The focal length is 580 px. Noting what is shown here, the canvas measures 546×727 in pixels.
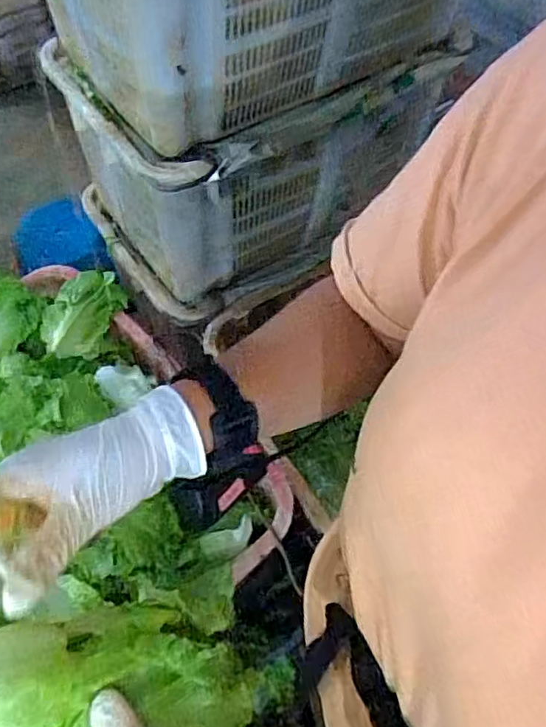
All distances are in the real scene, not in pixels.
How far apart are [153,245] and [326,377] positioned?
666 millimetres

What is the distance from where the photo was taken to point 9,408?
84.3cm

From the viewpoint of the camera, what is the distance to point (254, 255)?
105.0 cm

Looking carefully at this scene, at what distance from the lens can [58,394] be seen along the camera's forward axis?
2.671 feet

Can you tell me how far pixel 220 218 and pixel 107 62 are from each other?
0.289m

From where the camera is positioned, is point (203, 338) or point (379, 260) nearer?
point (379, 260)

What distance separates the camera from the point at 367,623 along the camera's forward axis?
367 millimetres

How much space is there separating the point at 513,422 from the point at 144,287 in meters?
0.914

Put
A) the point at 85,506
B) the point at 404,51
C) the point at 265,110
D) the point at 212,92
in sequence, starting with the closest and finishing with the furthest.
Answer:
the point at 85,506, the point at 212,92, the point at 265,110, the point at 404,51

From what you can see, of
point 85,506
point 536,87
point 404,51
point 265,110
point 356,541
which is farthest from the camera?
point 404,51

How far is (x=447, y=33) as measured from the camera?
977 mm

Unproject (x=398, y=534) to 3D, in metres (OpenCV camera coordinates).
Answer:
(0.057, 0.078, 0.289)

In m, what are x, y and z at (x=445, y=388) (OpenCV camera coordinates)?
(0.076, 0.010, 0.273)

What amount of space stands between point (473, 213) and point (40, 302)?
896 millimetres

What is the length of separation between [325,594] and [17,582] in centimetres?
28.9

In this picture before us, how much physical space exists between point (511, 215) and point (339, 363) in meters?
0.187

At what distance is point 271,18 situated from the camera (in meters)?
0.701

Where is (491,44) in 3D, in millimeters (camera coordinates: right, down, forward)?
(411, -604, 1072)

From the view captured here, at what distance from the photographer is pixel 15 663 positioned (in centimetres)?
28.7

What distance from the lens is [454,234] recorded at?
29.5 centimetres

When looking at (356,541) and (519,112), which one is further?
(356,541)

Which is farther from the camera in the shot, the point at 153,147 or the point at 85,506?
the point at 153,147

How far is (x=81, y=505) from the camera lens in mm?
309
